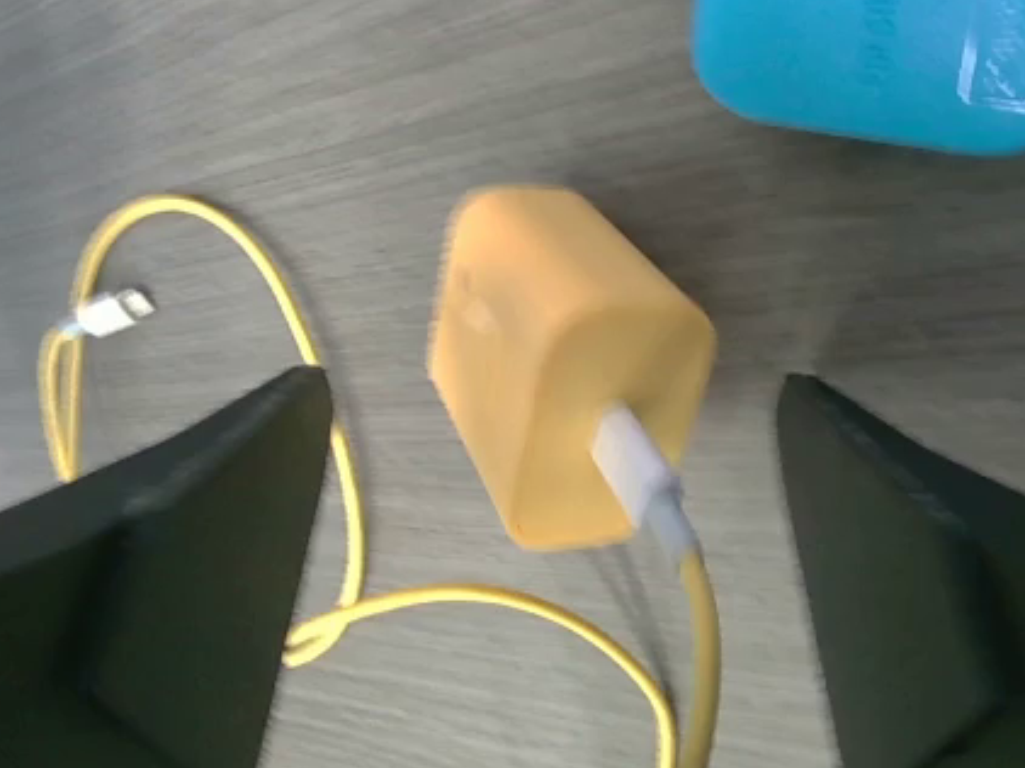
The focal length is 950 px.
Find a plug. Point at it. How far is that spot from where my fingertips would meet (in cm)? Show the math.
Where the fingertips would meet: at (549, 396), depth ≈ 14.9 cm
Plug: at (559, 329), depth ≈ 12.5 cm
Ahead = object depth - fingertip depth = 12.5 - 14.9 = -2.4 cm
Right of the fingertips ≈ 0.2 cm
Down from the fingertips ≈ -1.2 cm
Distance = √(ahead² + right² + down²) = √((-2.4)² + 0.2² + (-1.2)²) = 2.7 cm
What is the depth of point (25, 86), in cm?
25.5
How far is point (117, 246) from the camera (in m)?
0.25
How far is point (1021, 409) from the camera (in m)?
0.14
